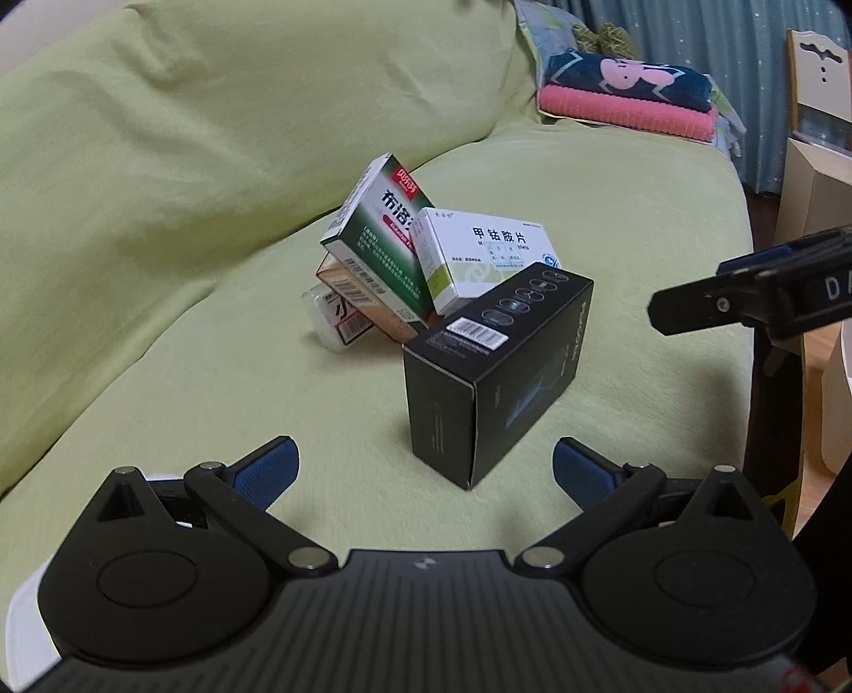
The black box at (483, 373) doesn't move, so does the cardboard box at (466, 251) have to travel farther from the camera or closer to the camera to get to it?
Closer.
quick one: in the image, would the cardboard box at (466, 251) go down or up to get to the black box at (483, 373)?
Down.
